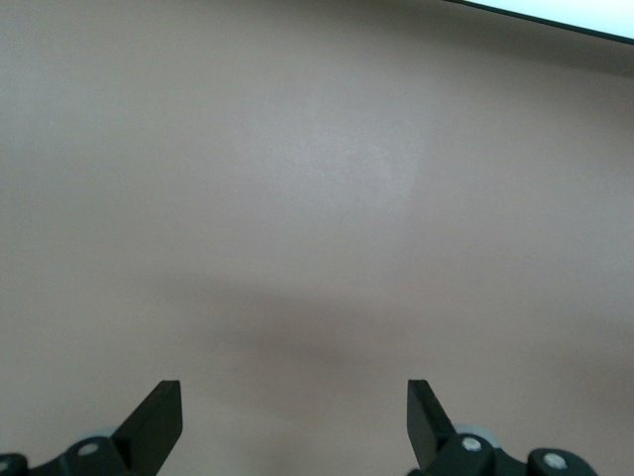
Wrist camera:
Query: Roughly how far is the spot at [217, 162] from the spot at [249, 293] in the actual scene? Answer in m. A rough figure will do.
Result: 0.21 metres
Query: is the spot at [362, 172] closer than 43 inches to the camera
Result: yes
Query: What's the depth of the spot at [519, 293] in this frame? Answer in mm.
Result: 612 millimetres
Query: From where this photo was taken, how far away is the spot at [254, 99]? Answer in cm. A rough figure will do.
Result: 58 centimetres
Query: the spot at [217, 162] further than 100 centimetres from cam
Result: no
